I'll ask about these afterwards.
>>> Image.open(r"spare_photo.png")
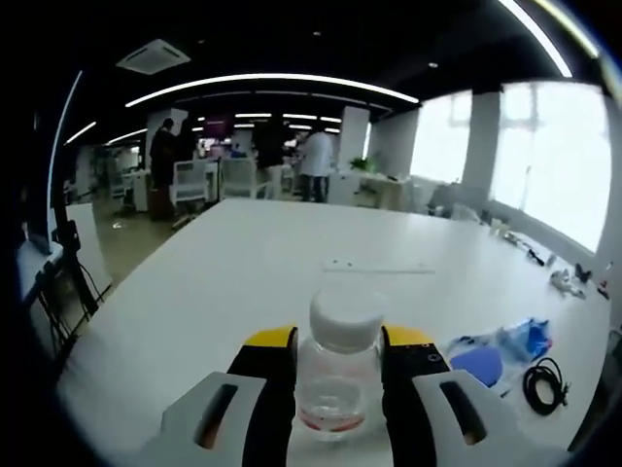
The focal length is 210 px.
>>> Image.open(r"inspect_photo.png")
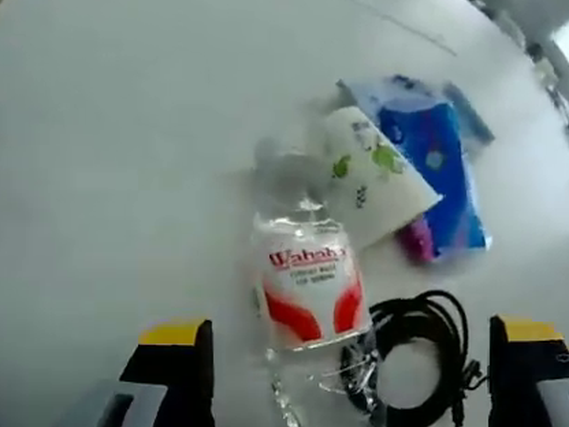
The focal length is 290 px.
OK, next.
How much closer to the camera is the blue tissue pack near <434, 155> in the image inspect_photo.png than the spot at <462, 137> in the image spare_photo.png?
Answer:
234.0 centimeters
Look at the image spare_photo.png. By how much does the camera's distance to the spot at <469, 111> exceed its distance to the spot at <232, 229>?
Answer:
~167.0 centimeters
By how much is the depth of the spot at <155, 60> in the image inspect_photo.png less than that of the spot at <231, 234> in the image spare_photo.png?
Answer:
34.7 centimeters
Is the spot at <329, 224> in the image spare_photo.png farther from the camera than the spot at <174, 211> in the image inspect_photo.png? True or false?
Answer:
true
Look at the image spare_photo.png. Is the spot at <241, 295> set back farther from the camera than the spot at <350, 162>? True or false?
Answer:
false
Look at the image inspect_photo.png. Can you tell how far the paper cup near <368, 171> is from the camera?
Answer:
~15.6 centimeters
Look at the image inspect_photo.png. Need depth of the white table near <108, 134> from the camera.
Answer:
~16.7 centimeters
